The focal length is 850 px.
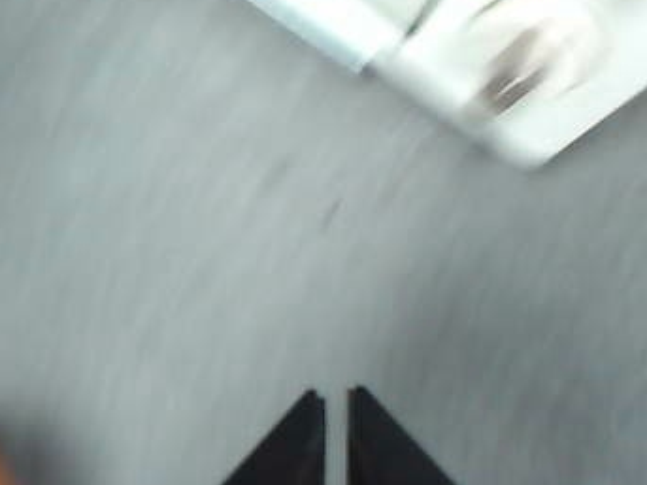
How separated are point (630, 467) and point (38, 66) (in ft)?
0.824

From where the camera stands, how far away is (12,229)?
0.276 metres

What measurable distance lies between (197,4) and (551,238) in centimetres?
16.1

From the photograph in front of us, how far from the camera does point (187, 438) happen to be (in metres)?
0.272

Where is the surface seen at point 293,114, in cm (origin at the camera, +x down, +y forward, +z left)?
(-4.7, 31.2, 1.1)

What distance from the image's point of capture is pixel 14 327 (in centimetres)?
26.8

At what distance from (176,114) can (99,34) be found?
39 mm

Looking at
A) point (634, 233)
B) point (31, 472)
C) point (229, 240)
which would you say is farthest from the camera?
point (634, 233)

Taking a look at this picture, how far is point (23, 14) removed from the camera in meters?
0.296

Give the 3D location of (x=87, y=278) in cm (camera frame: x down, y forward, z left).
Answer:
(1.2, 27.8, 7.6)

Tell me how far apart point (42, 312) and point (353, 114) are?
5.17 inches

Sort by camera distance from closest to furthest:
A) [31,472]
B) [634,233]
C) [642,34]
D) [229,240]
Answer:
[642,34] < [31,472] < [229,240] < [634,233]

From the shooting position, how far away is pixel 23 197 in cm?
27.9

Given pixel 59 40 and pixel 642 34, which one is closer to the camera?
pixel 642 34

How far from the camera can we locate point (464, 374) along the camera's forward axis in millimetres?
301

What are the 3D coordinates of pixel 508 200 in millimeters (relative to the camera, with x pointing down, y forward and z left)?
(-16, 325, -71)

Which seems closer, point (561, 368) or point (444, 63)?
point (444, 63)

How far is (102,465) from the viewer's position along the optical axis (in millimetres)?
263

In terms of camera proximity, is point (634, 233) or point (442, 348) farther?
point (634, 233)

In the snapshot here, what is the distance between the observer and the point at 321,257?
0.300 m

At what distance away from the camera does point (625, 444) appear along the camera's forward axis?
30.9cm

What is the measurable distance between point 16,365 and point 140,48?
4.64 inches

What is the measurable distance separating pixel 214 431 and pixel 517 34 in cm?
15.4
